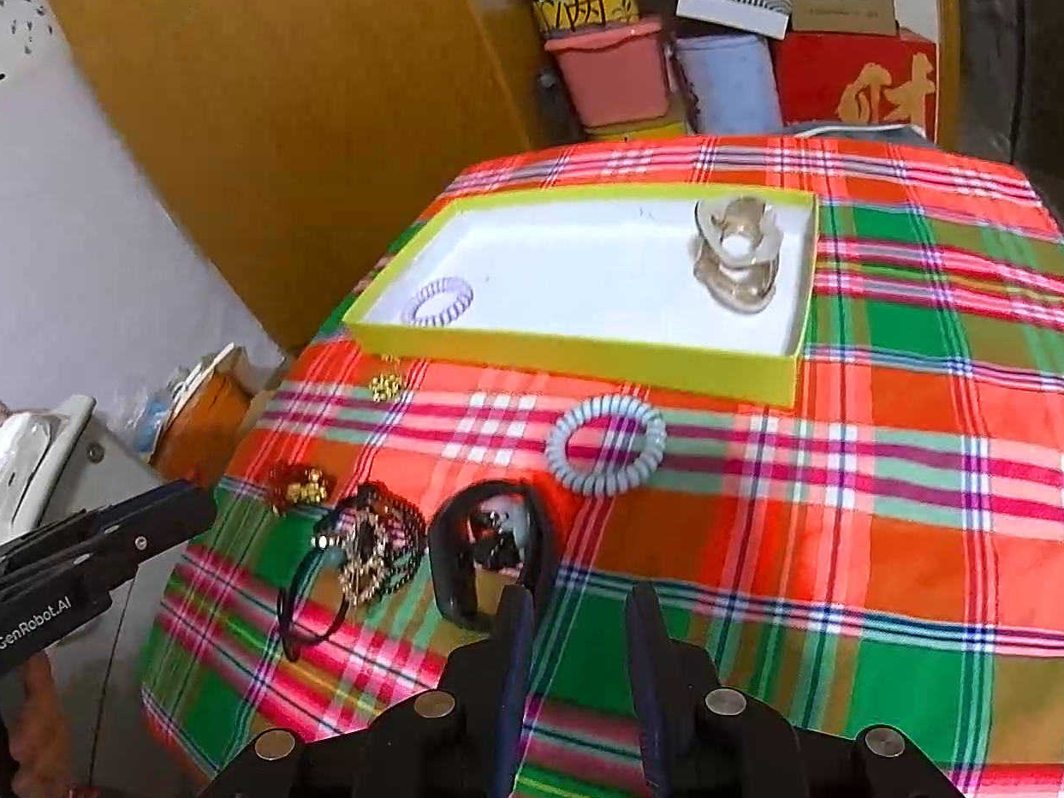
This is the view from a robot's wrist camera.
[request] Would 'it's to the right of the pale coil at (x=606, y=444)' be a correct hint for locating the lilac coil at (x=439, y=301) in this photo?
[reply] no
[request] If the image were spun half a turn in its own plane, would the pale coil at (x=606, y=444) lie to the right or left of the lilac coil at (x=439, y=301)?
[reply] left
